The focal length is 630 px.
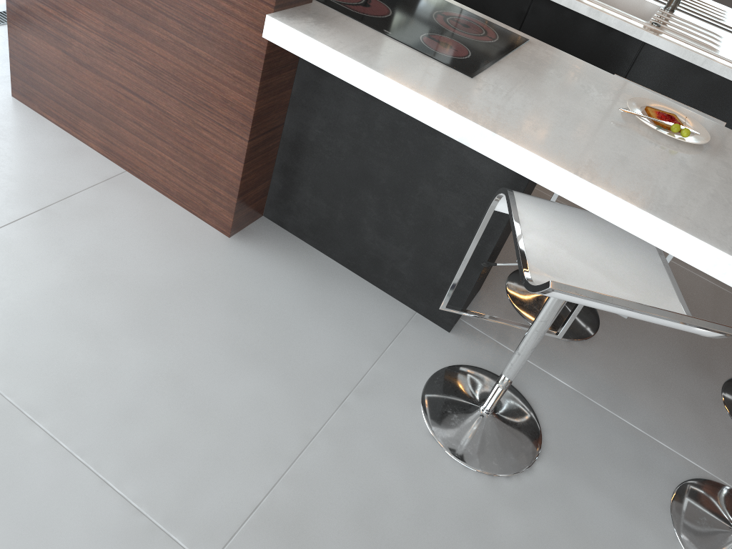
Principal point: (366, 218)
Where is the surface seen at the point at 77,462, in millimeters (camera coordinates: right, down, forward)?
(-616, 521, 1349)

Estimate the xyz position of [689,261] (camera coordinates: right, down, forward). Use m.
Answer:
(0.67, 0.09, 1.31)

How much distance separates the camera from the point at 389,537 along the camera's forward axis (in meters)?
1.41

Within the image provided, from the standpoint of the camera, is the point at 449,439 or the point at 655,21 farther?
the point at 655,21

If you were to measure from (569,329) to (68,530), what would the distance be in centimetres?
157

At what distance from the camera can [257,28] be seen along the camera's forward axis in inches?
64.6

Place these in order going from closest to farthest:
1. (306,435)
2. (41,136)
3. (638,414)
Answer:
(306,435), (638,414), (41,136)

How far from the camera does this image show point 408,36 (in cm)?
172

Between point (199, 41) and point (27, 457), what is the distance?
1.11m

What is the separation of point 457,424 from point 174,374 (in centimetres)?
75

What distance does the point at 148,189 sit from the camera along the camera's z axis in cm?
211

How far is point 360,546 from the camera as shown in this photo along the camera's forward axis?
4.51ft

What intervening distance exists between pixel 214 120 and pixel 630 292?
121cm

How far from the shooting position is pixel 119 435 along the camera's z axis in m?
1.42

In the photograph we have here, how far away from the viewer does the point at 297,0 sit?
1.66 m

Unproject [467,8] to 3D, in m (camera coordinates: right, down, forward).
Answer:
(0.34, -0.69, 2.09)

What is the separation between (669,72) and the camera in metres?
2.59

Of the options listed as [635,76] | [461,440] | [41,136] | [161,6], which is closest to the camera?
[461,440]

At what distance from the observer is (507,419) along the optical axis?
1.74 meters

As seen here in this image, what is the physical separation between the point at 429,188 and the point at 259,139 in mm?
523

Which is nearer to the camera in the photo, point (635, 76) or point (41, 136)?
point (41, 136)

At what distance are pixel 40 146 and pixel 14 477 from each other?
121cm

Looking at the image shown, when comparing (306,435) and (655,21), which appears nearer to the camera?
(306,435)
